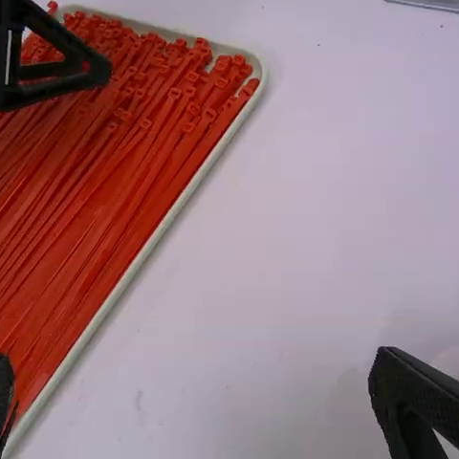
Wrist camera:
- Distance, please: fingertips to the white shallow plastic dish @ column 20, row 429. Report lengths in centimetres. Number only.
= 19.5
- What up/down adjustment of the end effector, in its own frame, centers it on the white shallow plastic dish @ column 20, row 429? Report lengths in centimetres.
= down 13.9
